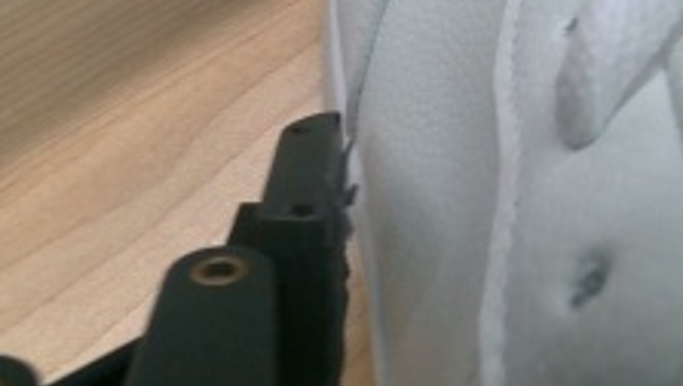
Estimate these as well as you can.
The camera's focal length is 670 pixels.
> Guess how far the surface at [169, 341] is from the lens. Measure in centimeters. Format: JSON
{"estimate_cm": 6.8}
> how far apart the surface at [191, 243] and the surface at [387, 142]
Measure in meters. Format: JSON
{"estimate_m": 0.067}
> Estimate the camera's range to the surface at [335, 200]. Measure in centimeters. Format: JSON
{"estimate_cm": 9.6}
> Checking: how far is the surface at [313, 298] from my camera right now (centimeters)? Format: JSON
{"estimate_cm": 8.8}
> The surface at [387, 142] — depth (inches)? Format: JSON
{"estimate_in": 4.0}
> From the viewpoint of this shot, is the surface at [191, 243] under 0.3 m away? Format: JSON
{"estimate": true}
